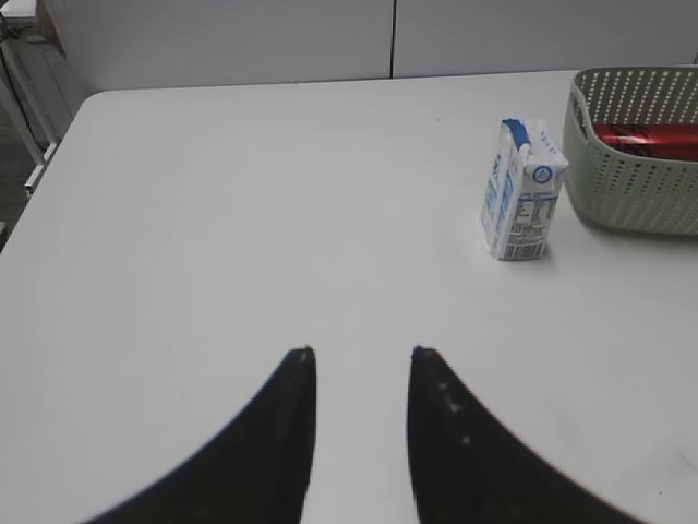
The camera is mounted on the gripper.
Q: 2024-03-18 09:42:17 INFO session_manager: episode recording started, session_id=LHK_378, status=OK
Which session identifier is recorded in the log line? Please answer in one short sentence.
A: The session identifier is LHK_378.
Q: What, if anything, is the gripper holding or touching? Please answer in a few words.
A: Nothing
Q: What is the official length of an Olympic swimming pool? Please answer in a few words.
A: 50 metres
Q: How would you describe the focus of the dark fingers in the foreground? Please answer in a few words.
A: Blurred and out of focus
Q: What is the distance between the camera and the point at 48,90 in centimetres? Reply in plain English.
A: The point at 48,90 sits about 84 centimetres away.
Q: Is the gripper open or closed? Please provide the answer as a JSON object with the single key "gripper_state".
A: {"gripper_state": "open"}
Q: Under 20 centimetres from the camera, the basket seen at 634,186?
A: nope
